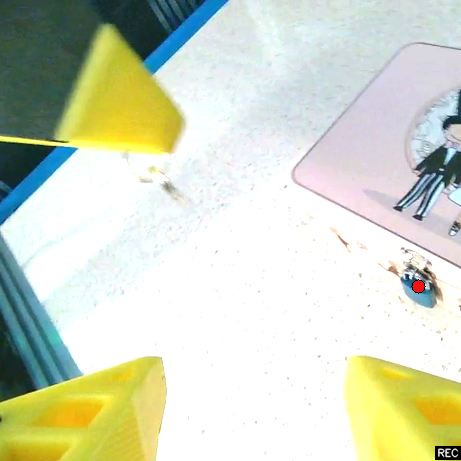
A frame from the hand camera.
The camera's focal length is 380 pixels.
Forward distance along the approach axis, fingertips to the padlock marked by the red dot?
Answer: Around 16.0 centimeters
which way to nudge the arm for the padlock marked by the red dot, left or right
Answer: Right
